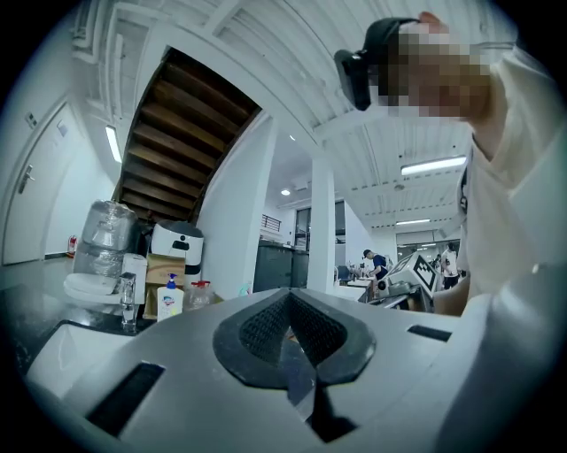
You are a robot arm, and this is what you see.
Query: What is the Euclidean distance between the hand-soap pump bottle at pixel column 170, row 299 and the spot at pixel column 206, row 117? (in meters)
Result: 1.746m.
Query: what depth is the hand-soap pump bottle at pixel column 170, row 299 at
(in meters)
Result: 0.320m.
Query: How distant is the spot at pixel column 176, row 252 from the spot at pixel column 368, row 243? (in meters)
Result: 6.223m.
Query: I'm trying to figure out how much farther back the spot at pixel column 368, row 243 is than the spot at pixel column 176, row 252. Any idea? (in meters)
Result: 4.177m.
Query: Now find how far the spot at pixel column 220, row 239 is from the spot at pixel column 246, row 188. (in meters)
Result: 0.566m.
